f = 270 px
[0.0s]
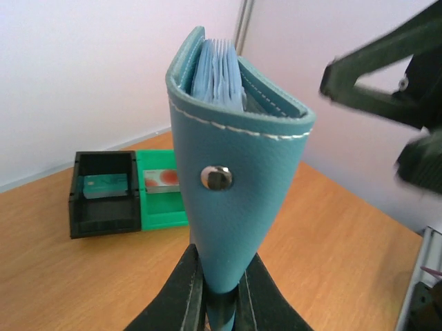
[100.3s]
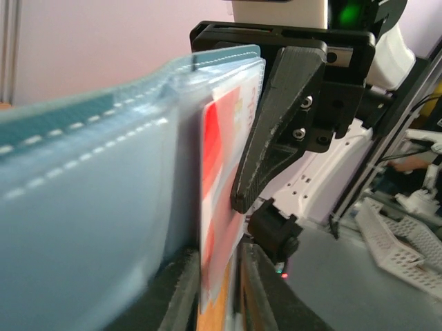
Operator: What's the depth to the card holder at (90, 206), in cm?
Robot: 5.4 cm
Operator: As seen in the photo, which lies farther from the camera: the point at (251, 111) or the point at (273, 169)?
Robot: the point at (273, 169)
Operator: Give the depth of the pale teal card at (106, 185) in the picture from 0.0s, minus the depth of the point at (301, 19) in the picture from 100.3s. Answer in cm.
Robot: 44.4 cm
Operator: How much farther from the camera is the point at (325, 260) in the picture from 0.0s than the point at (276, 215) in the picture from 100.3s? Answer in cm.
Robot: 12.1 cm
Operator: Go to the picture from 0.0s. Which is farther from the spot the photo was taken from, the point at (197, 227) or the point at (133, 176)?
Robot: the point at (133, 176)
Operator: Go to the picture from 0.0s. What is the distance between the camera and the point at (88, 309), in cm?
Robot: 41.1 cm
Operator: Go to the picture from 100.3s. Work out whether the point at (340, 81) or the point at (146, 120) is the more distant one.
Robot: the point at (340, 81)
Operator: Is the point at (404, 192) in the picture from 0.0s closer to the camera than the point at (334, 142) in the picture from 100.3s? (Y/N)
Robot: N
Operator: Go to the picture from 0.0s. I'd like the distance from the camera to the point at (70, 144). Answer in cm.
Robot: 63.6 cm
